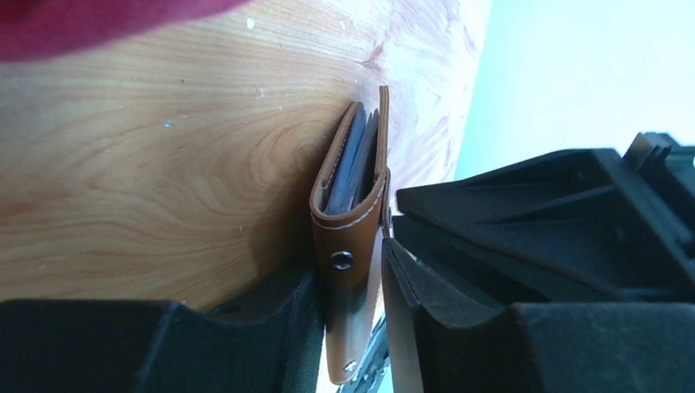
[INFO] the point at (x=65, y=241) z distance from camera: 54 mm.
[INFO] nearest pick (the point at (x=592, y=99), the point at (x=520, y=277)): The point at (x=520, y=277).
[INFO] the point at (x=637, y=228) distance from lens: 115 mm.
